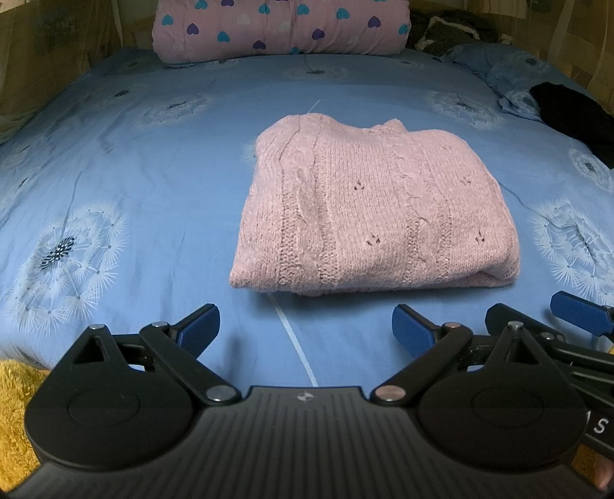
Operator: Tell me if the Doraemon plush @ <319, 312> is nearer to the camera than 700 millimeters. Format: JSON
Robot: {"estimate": null}
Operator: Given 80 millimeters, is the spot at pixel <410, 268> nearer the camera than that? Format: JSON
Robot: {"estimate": false}
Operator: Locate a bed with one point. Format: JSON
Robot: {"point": [134, 161]}
